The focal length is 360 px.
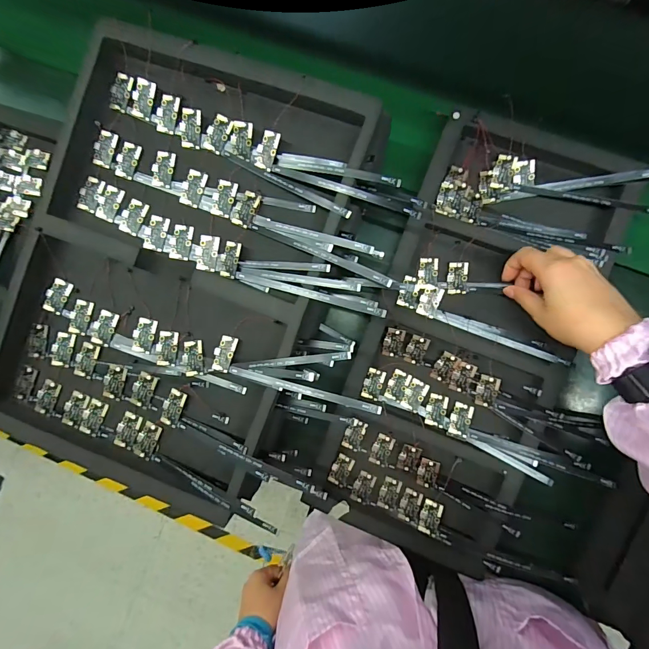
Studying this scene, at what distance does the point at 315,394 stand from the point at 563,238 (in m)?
0.328

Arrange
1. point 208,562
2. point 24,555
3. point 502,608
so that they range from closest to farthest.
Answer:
point 502,608 < point 208,562 < point 24,555

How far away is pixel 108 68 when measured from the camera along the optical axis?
0.382 meters

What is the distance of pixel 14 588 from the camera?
1358 mm

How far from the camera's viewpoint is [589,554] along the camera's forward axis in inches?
16.03

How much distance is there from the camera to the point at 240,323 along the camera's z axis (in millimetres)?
371

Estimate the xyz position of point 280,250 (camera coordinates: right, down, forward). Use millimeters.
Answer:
(-43, -73, 357)

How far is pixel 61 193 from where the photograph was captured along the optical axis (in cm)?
39.2

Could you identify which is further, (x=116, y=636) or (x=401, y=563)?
(x=116, y=636)

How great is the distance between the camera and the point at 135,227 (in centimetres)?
39.1

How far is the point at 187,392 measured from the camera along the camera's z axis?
1.242 feet

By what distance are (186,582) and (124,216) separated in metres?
1.327

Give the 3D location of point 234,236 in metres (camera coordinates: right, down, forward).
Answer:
(-0.093, -0.091, 0.373)

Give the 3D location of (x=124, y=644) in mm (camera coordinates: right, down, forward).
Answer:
(-712, 1139, 1284)

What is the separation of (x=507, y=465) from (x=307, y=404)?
9.30 inches

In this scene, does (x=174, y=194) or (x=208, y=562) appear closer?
(x=174, y=194)

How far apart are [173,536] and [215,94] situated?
53.75 inches

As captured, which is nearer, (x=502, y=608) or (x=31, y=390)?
(x=502, y=608)

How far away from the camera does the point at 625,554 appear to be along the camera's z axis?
0.385 metres

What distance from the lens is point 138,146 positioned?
390 millimetres

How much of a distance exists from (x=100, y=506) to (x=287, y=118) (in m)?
1.423

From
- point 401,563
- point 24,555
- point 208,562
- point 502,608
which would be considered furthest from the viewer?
point 24,555

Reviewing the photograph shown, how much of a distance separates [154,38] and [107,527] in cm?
146.3
